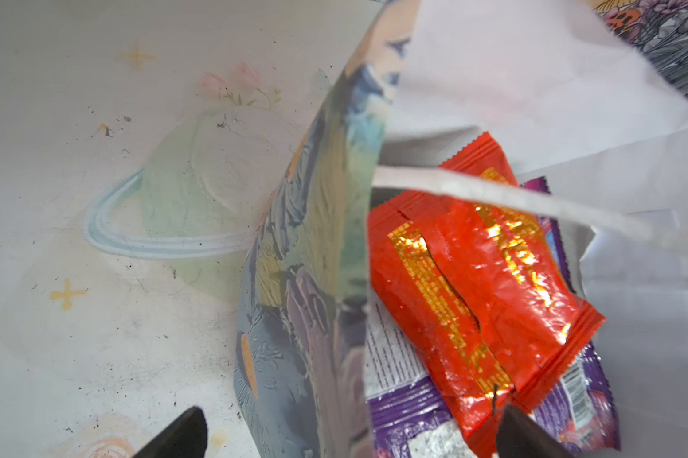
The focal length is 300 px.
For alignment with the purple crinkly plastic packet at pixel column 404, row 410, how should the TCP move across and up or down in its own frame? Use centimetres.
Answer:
2.2 cm right, 2.1 cm down.
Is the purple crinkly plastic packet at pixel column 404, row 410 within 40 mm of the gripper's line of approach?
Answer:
Yes.
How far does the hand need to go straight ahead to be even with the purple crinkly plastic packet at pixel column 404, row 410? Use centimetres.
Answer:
2.2 cm.
